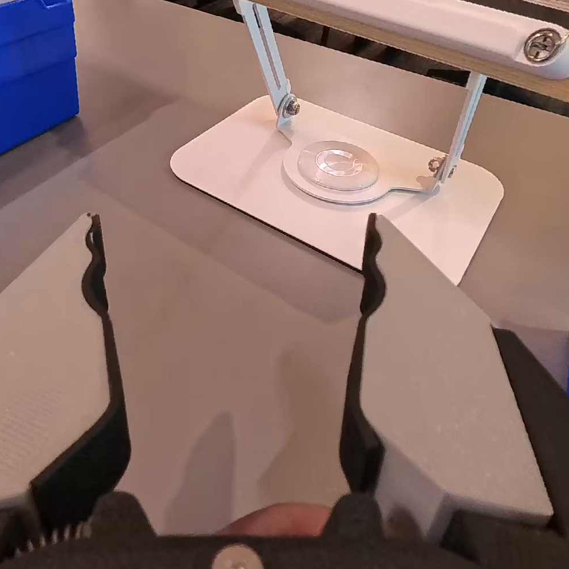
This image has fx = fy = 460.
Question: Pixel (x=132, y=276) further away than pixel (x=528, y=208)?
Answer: Nope.

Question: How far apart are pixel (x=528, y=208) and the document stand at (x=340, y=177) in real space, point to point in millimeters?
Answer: 144 mm.

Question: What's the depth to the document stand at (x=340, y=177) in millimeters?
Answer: 345 mm.

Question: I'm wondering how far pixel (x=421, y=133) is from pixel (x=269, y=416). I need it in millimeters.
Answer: 311 mm.

